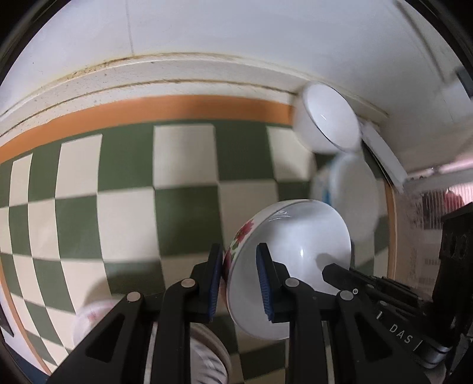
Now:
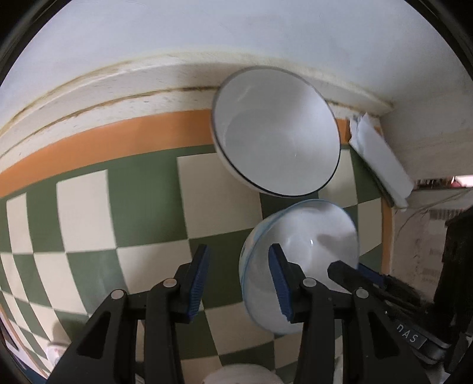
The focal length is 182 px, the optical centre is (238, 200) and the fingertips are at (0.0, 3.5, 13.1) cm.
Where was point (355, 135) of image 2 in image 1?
[363, 132]
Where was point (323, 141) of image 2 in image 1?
[346, 131]
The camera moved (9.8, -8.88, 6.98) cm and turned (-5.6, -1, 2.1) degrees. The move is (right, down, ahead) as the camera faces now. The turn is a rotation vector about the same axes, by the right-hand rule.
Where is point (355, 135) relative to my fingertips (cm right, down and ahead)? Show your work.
Match in image 1: (363, 132)
Lens distortion: too large to triangulate
Estimated depth ≈ 21.0 cm
Right of the camera ≈ 16.8 cm
Down from the camera ≈ -9.3 cm
Offset = (right, down, depth) − fingertips = (16.8, -9.3, 21.0) − (0.0, 3.5, 13.1) = (16.8, -12.8, 7.9) cm
Would the fingertips close on that exact spot? no
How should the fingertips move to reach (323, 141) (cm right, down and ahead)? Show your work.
Match in image 1: (346, 131)
Lens distortion: too large to triangulate
Estimated depth ≈ 15.1 cm
Right of the camera ≈ 7.9 cm
Down from the camera ≈ -5.5 cm
Offset = (right, down, depth) − fingertips = (7.9, -5.5, 15.1) − (0.0, 3.5, 13.1) = (7.9, -9.0, 2.0) cm
Would the fingertips close on that exact spot? no
